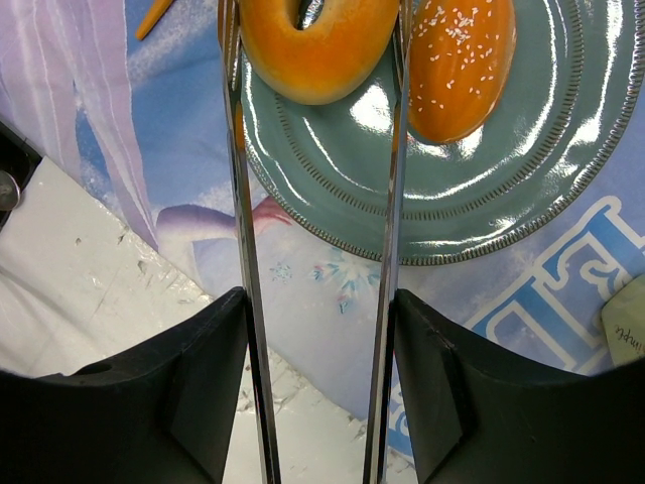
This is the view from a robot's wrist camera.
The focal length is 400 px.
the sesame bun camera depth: 18.3 centimetres
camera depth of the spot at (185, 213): 27.2 centimetres
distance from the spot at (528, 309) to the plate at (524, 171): 8.8 centimetres
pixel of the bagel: (313, 41)
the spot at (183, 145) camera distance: 26.2 centimetres
